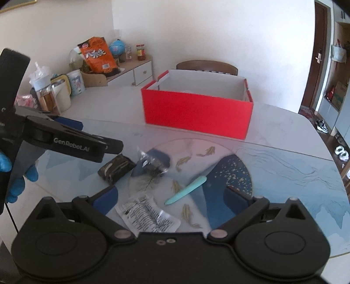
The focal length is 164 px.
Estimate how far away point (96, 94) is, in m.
0.697
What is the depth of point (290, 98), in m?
1.025
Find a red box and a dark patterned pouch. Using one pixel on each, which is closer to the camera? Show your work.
Red box: at (197, 113), depth ≈ 39.3 cm
Dark patterned pouch: at (116, 168), depth ≈ 29.8 cm
Comparison: 29.8 < 39.3
Closer to the camera: dark patterned pouch
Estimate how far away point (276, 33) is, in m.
0.755
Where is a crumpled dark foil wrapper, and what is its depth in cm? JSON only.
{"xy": [151, 164], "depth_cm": 29.5}
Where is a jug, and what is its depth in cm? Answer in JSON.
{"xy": [59, 96], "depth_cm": 54.4}
